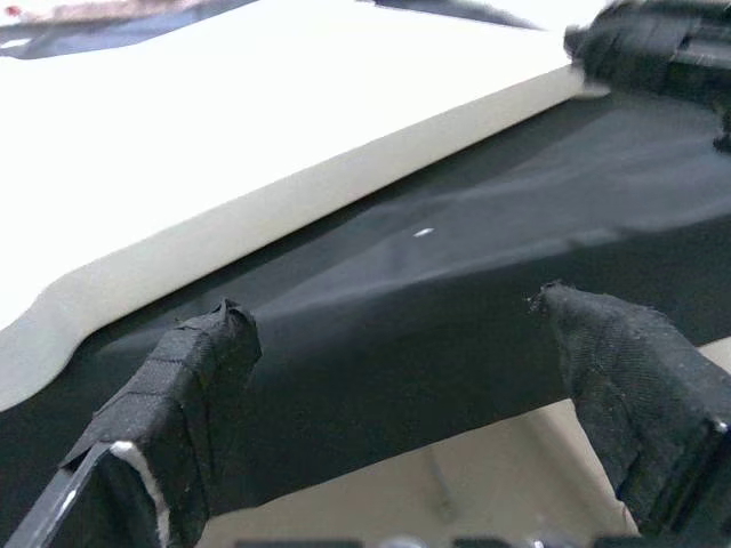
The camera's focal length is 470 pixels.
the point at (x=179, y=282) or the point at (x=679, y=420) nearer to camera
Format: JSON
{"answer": "point at (x=679, y=420)"}
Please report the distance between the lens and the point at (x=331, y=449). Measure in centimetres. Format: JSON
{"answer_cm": 25.0}
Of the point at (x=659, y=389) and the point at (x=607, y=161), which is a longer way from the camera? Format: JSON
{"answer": "point at (x=607, y=161)"}
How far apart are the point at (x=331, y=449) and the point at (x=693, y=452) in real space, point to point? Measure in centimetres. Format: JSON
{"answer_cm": 20.9}
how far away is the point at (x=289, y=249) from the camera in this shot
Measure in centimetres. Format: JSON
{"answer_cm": 24.6}
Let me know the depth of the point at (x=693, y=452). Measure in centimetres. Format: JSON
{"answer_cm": 6.2}
